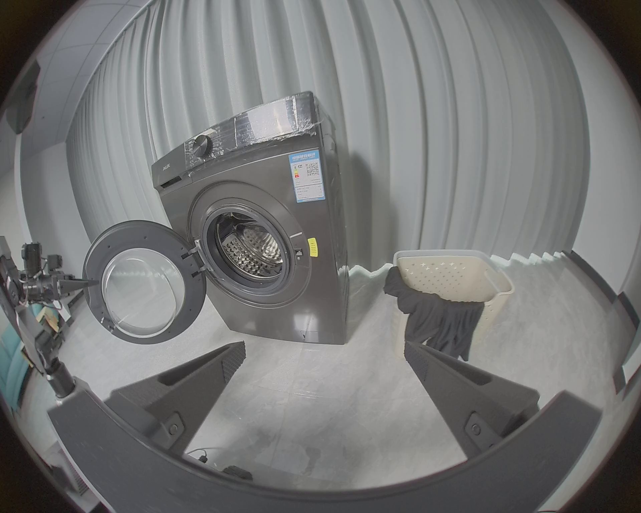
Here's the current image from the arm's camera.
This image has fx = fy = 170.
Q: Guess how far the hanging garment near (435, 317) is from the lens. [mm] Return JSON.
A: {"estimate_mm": 384}
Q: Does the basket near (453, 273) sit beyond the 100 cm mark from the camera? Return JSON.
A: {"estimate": false}
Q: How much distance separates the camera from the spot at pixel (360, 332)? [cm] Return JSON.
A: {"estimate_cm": 74.0}
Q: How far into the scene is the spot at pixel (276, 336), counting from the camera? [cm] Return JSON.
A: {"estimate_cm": 72.7}
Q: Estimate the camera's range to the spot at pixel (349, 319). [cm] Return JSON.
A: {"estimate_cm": 81.4}
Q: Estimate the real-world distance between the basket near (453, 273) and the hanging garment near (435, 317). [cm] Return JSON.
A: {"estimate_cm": 33.9}
